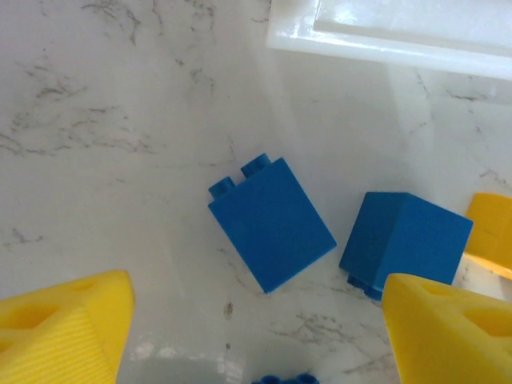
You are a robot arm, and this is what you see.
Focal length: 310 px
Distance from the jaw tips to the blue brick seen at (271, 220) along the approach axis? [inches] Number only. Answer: 0.9
